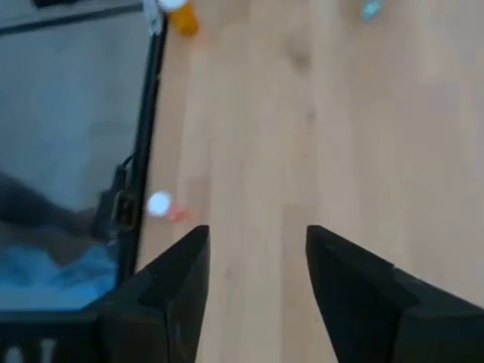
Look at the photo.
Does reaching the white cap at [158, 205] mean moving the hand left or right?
Looks like left.
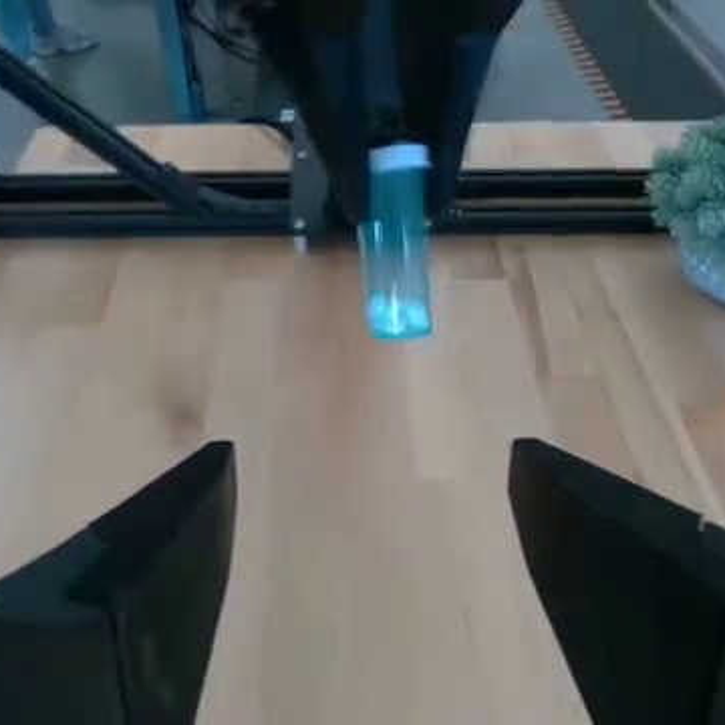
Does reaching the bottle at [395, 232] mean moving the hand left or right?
Looks like right.
